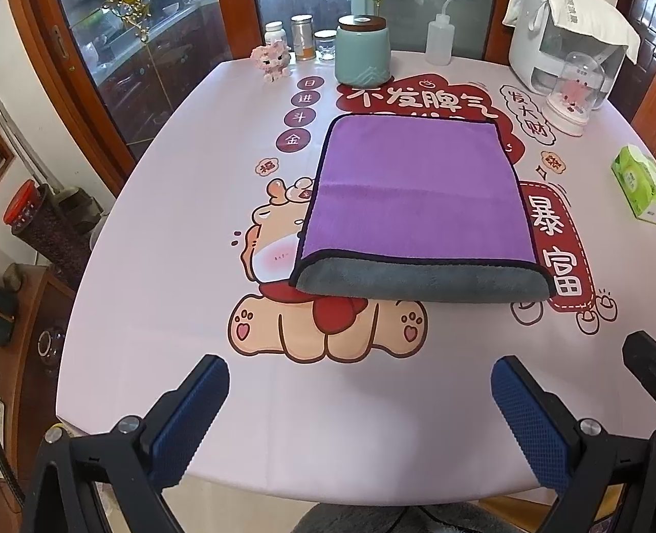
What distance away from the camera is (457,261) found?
1.024ft

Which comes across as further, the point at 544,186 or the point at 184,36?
the point at 184,36

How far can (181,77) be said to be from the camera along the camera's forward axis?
32.13 inches

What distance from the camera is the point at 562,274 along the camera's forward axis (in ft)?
1.038

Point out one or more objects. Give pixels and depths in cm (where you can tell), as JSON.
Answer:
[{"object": "teal jar", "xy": [363, 47], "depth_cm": 46.5}, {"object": "table", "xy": [164, 311], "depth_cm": 34.7}, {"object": "squeeze bottle", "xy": [440, 38], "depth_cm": 54.2}, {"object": "pink figurine", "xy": [272, 60], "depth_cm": 56.1}, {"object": "white appliance", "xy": [563, 44], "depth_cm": 40.5}, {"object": "glass dome", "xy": [576, 93]}]

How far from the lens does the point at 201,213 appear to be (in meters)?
0.417

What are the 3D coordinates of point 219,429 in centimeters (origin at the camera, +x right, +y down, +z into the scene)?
(-11.3, 16.3, 27.4)

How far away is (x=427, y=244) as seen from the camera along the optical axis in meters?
0.351

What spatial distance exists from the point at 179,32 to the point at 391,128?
762 mm

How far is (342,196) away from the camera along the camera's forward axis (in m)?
0.398

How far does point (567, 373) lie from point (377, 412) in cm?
21.8

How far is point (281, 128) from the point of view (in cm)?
49.7

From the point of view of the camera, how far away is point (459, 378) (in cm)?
27.8

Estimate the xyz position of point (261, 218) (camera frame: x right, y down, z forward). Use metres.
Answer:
(-0.086, -0.061, 0.399)

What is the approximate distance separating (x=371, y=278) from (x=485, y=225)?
0.172 m

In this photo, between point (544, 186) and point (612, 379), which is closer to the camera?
point (612, 379)

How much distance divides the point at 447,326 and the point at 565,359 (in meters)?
0.150

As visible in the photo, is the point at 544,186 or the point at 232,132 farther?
the point at 232,132
